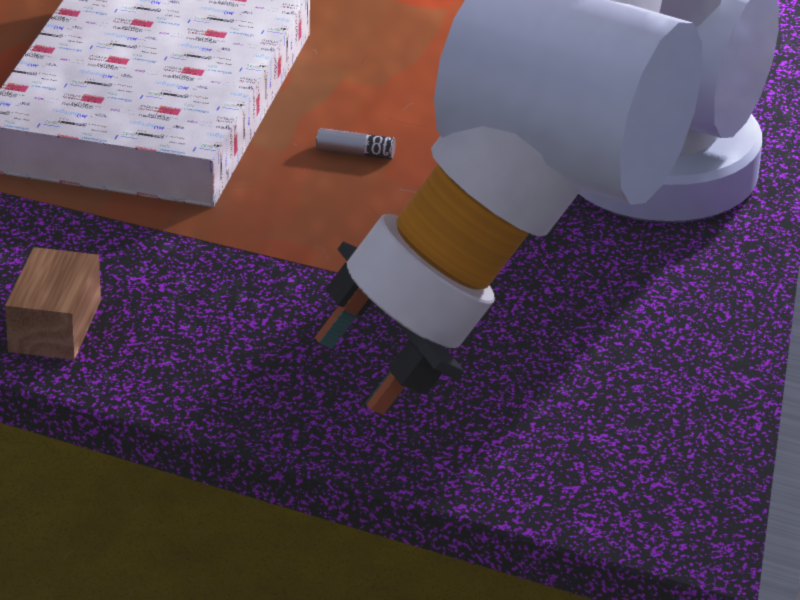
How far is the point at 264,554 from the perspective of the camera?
9.778 ft

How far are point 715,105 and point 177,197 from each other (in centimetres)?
34.4

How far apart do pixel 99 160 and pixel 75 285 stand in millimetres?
158

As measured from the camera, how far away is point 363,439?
1666mm

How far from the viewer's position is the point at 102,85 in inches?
75.21

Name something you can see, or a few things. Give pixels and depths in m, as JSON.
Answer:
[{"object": "block", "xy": [53, 303], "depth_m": 1.711}]

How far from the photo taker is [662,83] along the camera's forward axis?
148.7 centimetres

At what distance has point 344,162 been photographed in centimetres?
190.7

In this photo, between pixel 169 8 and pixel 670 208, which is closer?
pixel 670 208

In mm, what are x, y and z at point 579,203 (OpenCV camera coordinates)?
(114, -61, 1874)

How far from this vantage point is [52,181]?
6.164 ft

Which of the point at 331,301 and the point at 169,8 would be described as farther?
the point at 169,8

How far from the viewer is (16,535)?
2.995 metres

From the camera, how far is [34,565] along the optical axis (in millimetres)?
2957

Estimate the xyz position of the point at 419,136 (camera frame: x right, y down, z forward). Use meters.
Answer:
(0.013, -0.108, 1.935)

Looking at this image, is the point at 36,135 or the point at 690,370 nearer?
the point at 690,370

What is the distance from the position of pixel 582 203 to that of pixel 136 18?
1.112ft

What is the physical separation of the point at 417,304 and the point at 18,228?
1.327ft
